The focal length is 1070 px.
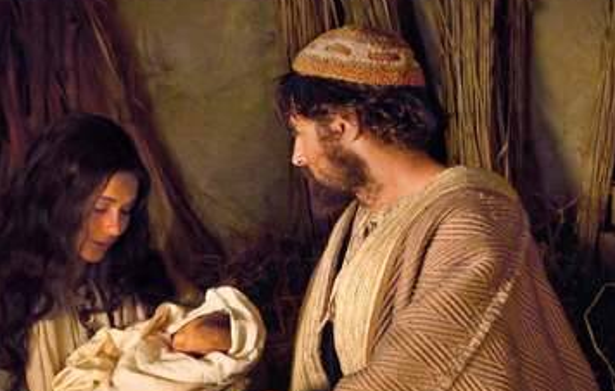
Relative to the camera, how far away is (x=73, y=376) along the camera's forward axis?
8.17 ft

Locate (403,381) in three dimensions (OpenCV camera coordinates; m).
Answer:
(0.19, 0.37, 2.15)

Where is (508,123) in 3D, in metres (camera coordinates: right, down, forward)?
(0.66, -0.24, 3.61)

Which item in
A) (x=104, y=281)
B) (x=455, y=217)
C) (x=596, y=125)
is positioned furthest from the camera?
(x=596, y=125)

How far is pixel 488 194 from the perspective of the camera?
92.9 inches

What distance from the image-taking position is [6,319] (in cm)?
259

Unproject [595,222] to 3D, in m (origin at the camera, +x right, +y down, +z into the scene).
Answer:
(0.92, 0.09, 3.52)

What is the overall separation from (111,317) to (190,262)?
125 centimetres

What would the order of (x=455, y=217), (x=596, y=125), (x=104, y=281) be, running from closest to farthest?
(x=455, y=217) < (x=104, y=281) < (x=596, y=125)

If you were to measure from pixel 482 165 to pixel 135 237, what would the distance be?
131 cm

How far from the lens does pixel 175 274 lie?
2.95m

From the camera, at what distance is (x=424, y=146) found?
2520 mm

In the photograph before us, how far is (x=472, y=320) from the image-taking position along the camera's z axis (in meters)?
2.16

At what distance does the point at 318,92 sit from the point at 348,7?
1.32 metres

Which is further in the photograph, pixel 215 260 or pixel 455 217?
pixel 215 260

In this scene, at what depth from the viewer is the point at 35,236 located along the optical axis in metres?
2.63

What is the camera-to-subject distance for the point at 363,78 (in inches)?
94.6

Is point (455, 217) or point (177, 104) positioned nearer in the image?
point (455, 217)

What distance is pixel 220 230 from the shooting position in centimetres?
411

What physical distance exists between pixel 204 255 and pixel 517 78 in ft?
4.33

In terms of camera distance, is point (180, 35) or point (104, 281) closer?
point (104, 281)

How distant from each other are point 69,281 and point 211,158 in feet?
4.75

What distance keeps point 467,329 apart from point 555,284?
1.41m
